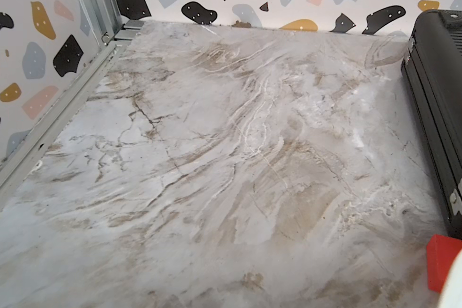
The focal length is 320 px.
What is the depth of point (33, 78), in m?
0.358
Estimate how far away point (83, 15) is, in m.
0.419
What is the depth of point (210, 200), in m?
0.227
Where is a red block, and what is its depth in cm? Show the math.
Position in the image: (441, 248)
Edges: (427, 279), (450, 237)
Apparent size = sqrt((450 - 427)^2 + (279 - 237)^2) = 48 px
True size: about 2.7 cm
Depth = focal length * true size / apparent size = 320 * 2.7 / 48 = 18.0 cm
